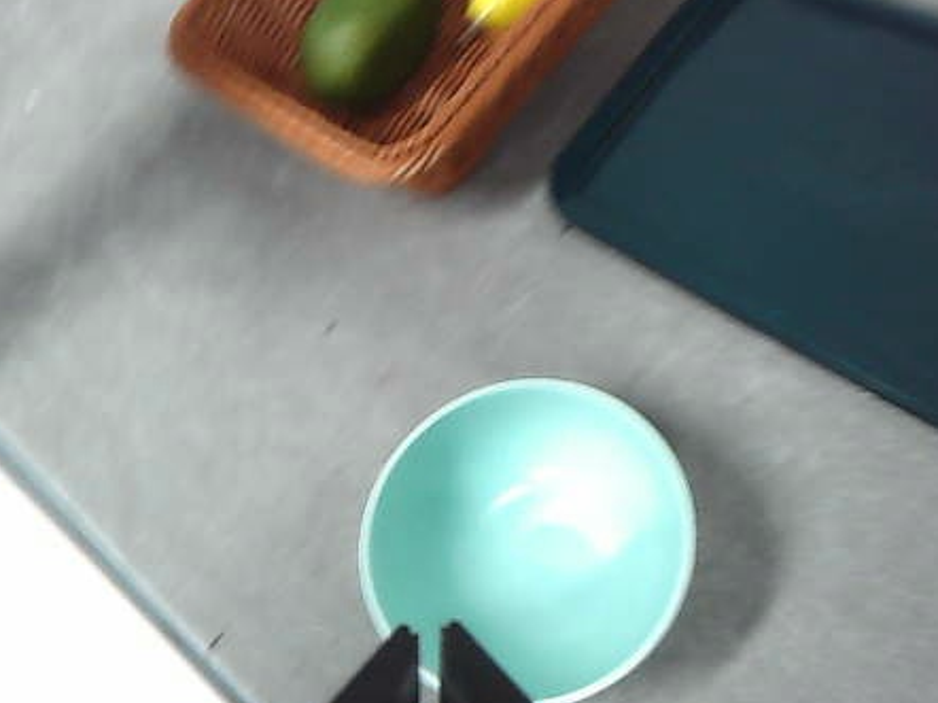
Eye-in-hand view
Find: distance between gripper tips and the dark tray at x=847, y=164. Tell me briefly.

approx 36.3 cm

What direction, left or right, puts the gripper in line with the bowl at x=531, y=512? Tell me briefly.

Right.

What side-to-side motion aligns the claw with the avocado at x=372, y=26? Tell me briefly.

2.6 cm left.

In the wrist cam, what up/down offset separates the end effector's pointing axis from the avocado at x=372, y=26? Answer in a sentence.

Nudge it 8.4 cm up.

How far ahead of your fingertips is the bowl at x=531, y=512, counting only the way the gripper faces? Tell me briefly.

Close to 25.3 cm.

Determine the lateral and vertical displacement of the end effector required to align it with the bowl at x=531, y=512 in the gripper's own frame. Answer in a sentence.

You'd move 4.4 cm right and 10.5 cm down.

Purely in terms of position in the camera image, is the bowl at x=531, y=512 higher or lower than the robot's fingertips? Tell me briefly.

The bowl at x=531, y=512 is higher in the camera image.

